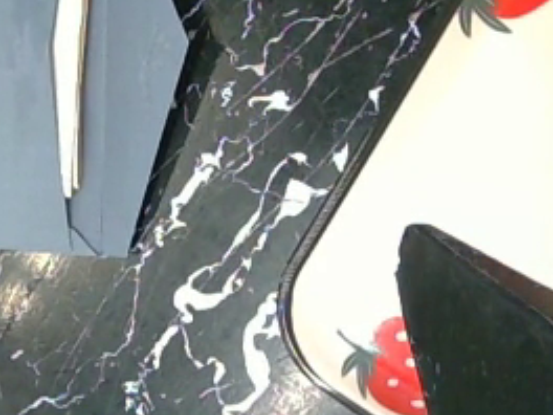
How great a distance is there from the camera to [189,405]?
1.416 feet

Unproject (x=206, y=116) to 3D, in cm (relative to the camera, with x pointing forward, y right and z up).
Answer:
(41.5, -3.6, 4.7)

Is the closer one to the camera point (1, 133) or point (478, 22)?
point (478, 22)

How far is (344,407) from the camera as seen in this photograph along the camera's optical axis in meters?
0.41

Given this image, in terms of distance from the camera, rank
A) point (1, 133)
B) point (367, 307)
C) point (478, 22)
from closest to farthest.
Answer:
point (478, 22), point (367, 307), point (1, 133)

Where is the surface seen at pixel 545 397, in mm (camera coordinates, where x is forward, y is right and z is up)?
(98, 30, -21)

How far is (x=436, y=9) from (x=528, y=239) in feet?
0.37

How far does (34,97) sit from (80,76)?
0.094ft

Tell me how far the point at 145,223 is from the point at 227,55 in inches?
3.81

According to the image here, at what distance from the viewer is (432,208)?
1.287 feet

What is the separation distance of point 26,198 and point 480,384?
0.36 metres

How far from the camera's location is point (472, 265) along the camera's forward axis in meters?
0.12

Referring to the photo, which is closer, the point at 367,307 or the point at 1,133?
the point at 367,307

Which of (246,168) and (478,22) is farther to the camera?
(246,168)

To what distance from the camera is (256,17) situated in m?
0.41

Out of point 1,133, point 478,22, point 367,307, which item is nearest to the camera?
point 478,22

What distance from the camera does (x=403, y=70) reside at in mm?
393

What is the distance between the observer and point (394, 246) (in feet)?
1.30

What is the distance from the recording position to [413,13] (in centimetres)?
39.0

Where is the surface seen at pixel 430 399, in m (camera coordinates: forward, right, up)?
(0.140, 0.024, -0.031)

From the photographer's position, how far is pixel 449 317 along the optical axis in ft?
0.42

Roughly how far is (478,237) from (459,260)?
27.2 cm

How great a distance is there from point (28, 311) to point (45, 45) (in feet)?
0.48
